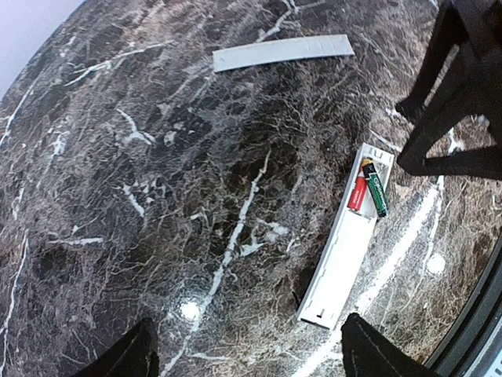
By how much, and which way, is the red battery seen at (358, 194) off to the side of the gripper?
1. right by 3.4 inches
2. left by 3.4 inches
1
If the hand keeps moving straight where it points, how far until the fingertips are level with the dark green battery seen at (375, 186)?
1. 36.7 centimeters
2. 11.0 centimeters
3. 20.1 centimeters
2
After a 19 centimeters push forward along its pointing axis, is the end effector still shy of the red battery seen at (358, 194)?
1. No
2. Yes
1
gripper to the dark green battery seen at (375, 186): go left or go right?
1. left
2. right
2
